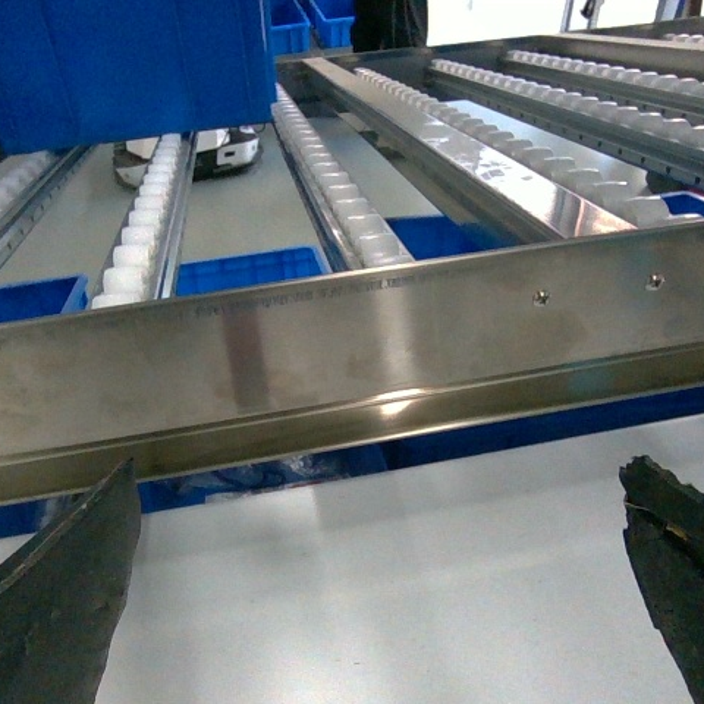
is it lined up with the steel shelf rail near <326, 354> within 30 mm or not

no

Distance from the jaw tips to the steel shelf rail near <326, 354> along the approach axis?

0.155 m ahead.

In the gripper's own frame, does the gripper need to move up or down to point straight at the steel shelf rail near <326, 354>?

It's down.

